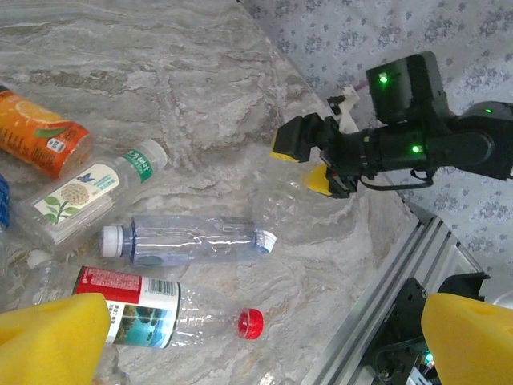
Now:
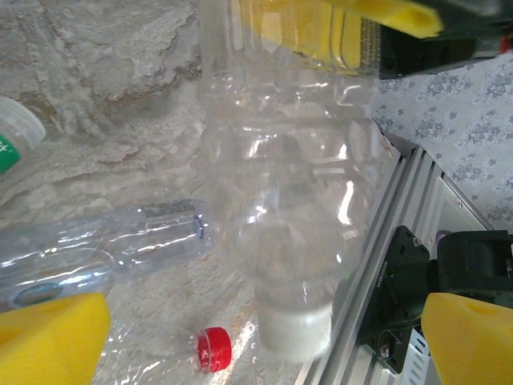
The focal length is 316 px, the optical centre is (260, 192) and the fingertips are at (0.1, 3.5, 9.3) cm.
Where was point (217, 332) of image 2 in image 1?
[255, 312]
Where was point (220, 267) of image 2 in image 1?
[259, 274]
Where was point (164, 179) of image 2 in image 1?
[229, 205]
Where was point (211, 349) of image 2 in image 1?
[250, 320]
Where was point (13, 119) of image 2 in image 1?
[153, 151]
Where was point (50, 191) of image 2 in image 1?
[159, 200]
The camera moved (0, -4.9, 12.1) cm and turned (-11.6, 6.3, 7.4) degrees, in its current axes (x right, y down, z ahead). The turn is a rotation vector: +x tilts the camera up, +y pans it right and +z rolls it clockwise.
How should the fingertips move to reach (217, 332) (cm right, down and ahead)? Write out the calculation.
In image 1: (255, 312)
Lens distortion: small
With the camera's turn undone = (255, 312) rotated by (11.6, -6.3, -7.4) degrees = (232, 246)
Shift in y = 246 - 332 = -86 px
Pixels from centre = 246 - 192 = 54 px
Depth = (focal length · move down - pixels from centre · move ahead) / shift = (316 · (-4.9) - 54 · 12.1) / (-86) = (-1548.4 - 653.4) / (-86) = -2201.8 / (-86) = 25.6 cm
Right of the camera = (x - centre x) · depth / focal length = (217 - 260) · 25.6 / 316 = -3.5 cm
Down from the camera = (y - centre y) · depth / focal length = (332 - 192) · 25.6 / 316 = 11.3 cm
From the fingertips = (right, down, depth) - fingertips = (-3.5, 11.3, 25.6) - (0.1, 3.5, 9.3) = (-3.6, 7.8, 16.3) cm
Between the fingers? no
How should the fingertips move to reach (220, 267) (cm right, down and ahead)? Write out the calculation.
In image 1: (259, 274)
Lens distortion: small
With the camera's turn undone = (259, 274) rotated by (11.6, -6.3, -7.4) degrees = (231, 210)
Shift in y = 210 - 267 = -57 px
Pixels from centre = 210 - 192 = 18 px
Depth = (focal length · move down - pixels from centre · move ahead) / shift = (316 · (-4.9) - 18 · 12.1) / (-57) = (-1548.4 - 217.8) / (-57) = -1766.2 / (-57) = 31.0 cm
Right of the camera = (x - centre x) · depth / focal length = (220 - 260) · 31.0 / 316 = -3.9 cm
Down from the camera = (y - centre y) · depth / focal length = (267 - 192) · 31.0 / 316 = 7.4 cm
From the fingertips = (right, down, depth) - fingertips = (-3.9, 7.4, 31.0) - (0.1, 3.5, 9.3) = (-4.0, 3.9, 21.7) cm
Between the fingers? no
